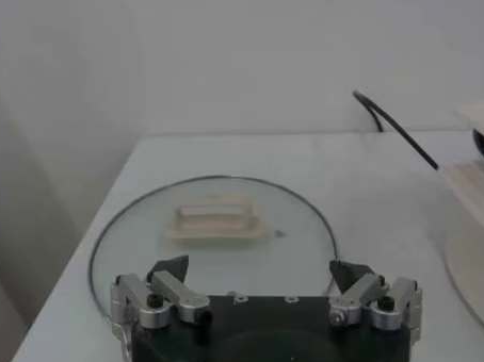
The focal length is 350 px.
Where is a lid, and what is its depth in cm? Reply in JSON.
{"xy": [253, 233], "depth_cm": 37.6}
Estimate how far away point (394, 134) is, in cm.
63.6
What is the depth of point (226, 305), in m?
0.15
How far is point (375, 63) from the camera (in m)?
0.58
